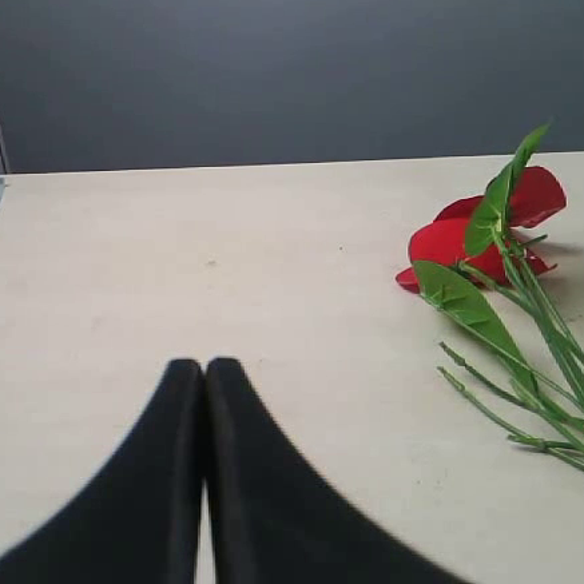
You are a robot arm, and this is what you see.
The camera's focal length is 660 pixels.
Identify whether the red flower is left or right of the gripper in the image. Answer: right
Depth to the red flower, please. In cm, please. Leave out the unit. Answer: 44.3
